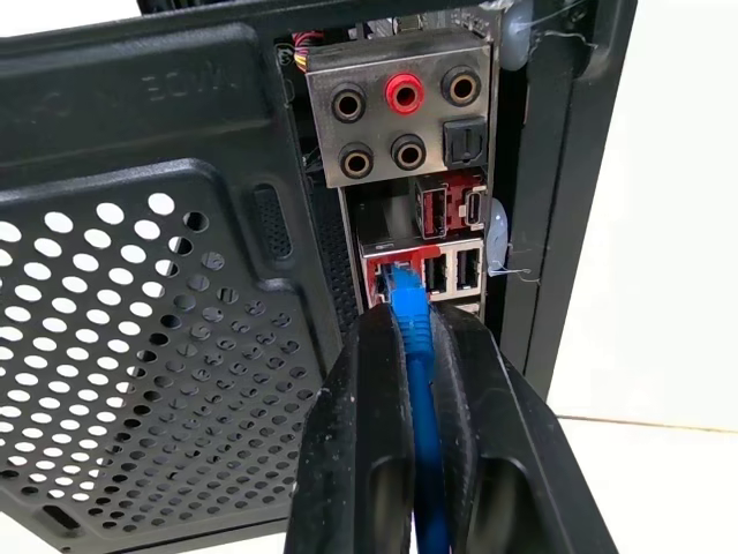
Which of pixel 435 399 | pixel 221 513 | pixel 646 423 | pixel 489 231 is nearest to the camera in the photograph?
pixel 435 399

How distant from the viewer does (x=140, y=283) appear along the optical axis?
0.102m

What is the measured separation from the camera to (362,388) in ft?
0.217

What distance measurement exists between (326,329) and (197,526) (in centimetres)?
10.8

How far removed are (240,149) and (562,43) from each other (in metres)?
0.063

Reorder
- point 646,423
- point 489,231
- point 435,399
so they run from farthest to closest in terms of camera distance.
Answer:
1. point 646,423
2. point 489,231
3. point 435,399

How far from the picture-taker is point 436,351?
8.4 centimetres

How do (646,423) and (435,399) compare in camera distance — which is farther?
(646,423)

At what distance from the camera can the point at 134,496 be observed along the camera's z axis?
15.1cm

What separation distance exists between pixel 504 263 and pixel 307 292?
1.96 inches

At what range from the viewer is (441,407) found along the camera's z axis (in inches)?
2.85

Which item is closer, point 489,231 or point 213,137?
point 213,137

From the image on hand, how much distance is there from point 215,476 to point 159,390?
0.044 meters

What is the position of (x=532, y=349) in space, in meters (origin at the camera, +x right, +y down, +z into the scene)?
(0.048, 0.021, 0.130)

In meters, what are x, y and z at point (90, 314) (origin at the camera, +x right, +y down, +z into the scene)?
(-0.064, 0.009, 0.106)

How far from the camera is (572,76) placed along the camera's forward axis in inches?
3.37

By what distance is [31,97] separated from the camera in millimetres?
76

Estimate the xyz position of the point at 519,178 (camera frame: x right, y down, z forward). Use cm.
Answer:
(3.4, -2.1, 9.8)

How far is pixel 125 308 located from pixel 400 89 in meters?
0.079

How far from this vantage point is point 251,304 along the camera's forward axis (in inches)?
4.34

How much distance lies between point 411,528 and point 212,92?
7.7cm

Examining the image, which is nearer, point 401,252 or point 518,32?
point 518,32

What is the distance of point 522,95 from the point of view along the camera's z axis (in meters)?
0.089
